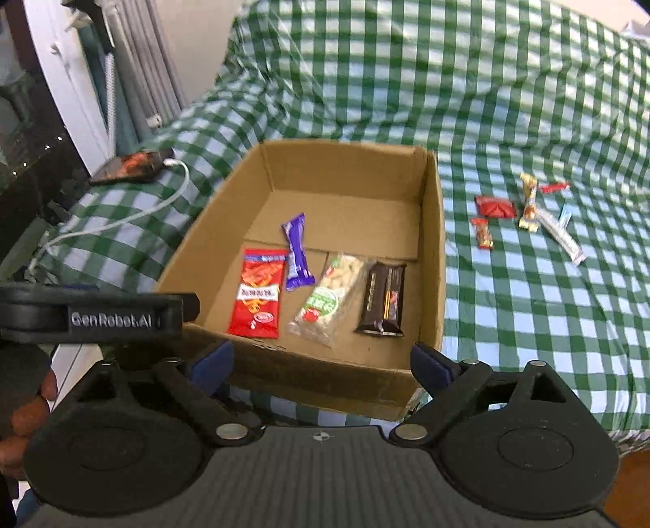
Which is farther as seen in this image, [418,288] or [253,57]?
[253,57]

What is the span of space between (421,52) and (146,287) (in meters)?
0.708

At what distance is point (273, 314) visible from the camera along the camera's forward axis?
0.360m

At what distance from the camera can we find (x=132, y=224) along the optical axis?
13.88 inches

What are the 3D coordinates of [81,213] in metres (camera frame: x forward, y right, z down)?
(0.344, -0.361, -0.087)

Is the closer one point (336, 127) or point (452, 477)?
point (452, 477)

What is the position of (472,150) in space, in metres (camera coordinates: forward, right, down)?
(0.597, 0.345, -0.277)

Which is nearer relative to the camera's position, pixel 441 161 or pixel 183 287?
pixel 183 287

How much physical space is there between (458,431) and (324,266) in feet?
1.216

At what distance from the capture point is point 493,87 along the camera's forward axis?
0.513 metres

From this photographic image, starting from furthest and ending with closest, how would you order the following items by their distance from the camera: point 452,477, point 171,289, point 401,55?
point 401,55 → point 171,289 → point 452,477

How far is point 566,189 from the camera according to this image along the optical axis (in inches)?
19.74

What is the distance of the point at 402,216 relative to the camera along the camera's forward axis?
46.3 centimetres

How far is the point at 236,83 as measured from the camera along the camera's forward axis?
60.8cm

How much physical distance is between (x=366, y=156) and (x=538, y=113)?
1.590 feet

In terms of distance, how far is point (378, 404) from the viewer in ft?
0.892

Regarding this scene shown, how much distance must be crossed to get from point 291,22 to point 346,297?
66.8 cm

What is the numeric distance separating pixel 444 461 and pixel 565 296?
1.543 feet

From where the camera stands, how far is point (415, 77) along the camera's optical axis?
566 mm

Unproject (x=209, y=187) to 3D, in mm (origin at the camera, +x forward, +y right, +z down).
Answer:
(480, -191, -144)

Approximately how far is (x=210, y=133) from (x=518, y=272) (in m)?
0.582

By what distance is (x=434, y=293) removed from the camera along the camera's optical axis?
0.280m

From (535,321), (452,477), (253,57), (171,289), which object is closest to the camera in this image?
(452,477)
